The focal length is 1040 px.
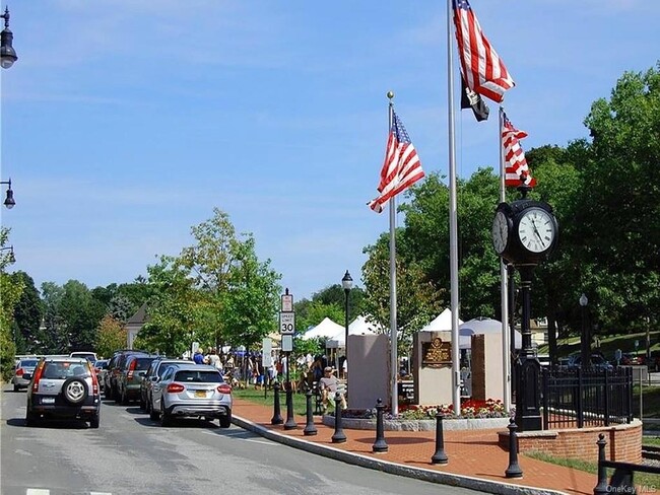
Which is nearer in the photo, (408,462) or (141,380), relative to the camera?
(408,462)

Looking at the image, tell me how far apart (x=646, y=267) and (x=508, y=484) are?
91.5ft

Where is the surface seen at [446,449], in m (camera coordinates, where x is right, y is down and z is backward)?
(2.09, 3.65, -18.73)

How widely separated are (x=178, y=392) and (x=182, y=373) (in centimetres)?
50

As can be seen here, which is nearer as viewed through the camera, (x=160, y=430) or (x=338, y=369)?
(x=160, y=430)

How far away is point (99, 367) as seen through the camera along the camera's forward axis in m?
50.9

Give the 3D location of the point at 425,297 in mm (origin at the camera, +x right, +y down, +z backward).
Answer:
(5284, 2768, -57281)

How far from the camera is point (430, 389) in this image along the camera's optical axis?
2572cm

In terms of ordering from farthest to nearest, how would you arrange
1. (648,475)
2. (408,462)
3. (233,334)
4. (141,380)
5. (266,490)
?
1. (233,334)
2. (141,380)
3. (408,462)
4. (266,490)
5. (648,475)

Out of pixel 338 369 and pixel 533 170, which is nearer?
pixel 338 369

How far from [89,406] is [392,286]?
782 cm

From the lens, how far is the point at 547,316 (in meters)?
61.1

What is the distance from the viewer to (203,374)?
1044 inches

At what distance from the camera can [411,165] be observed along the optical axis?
23.2 metres

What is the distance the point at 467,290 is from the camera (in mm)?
61812

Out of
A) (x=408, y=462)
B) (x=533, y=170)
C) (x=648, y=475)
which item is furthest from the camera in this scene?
(x=533, y=170)

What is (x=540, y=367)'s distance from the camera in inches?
767

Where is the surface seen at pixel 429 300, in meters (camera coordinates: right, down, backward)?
(5.38, 2.90, -56.56)

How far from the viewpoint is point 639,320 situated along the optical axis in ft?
211

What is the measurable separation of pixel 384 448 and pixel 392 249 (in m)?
6.48

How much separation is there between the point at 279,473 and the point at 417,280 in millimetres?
42228

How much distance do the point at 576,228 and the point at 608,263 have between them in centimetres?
213

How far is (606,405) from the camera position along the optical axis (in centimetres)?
2002
